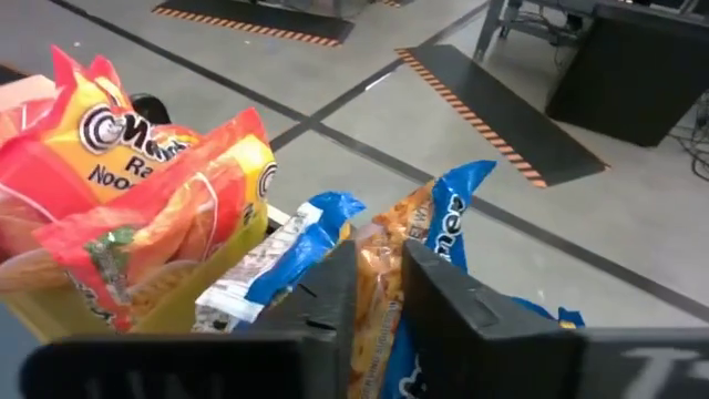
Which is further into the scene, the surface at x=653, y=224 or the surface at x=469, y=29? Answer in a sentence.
Out of the surface at x=653, y=224 and the surface at x=469, y=29, the one further from the camera is the surface at x=469, y=29.
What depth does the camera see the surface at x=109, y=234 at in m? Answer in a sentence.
The surface at x=109, y=234 lies at roughly 0.13 m from the camera.
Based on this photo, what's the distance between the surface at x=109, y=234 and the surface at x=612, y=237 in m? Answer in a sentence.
The surface at x=109, y=234 and the surface at x=612, y=237 sit about 1.76 m from each other.
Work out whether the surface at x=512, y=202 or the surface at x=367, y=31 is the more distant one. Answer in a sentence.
Between the surface at x=367, y=31 and the surface at x=512, y=202, the one that lies farther from the camera is the surface at x=367, y=31.
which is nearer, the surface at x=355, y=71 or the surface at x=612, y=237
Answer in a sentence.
Of the surface at x=355, y=71 and the surface at x=612, y=237, the lower depth value goes to the surface at x=612, y=237.
